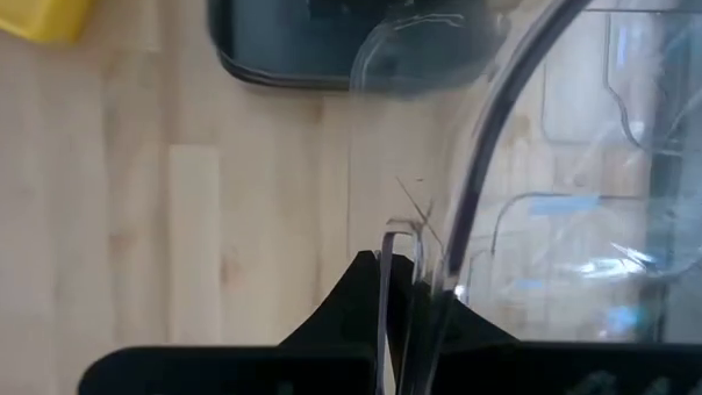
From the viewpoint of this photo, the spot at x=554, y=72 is 360 mm away.
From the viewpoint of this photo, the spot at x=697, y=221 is 380 mm away.
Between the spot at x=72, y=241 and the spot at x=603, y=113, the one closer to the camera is the spot at x=72, y=241.
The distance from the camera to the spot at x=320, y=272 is 365 mm.
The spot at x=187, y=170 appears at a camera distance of 332 mm.
